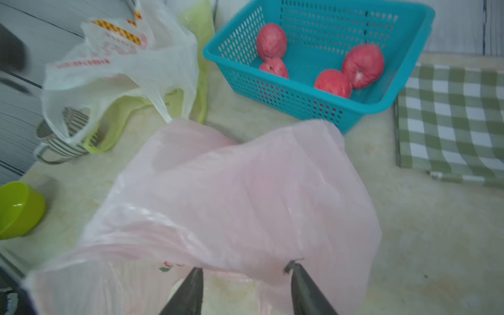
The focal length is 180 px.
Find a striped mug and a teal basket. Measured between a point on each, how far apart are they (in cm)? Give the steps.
Striped mug: at (76, 119), depth ≈ 37.5 cm
Teal basket: at (326, 26), depth ≈ 38.7 cm
Offset across the image ≈ 57.0 cm
Depth offset = 38.7 - 37.5 = 1.2 cm
Total distance = √(offset across the image² + depth offset²) = √(57.0² + 1.2²) = 57.0 cm
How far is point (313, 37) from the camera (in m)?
0.416
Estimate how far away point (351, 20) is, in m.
0.354
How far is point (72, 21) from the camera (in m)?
0.492
